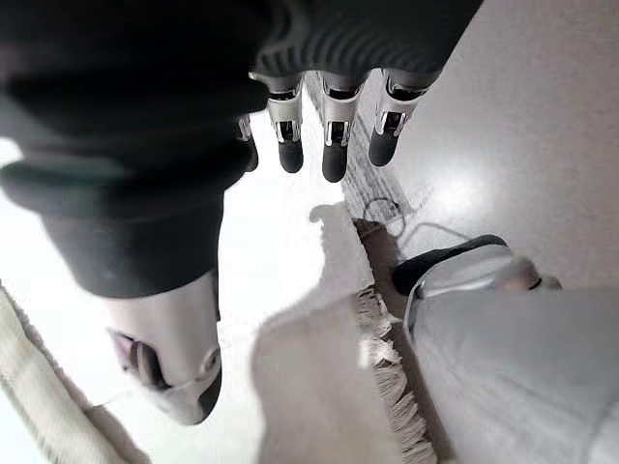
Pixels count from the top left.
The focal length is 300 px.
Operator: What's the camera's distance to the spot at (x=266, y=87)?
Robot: ~0.077 m
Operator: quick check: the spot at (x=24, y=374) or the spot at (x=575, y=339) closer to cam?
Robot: the spot at (x=575, y=339)
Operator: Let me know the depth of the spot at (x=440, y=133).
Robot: ~0.587 m
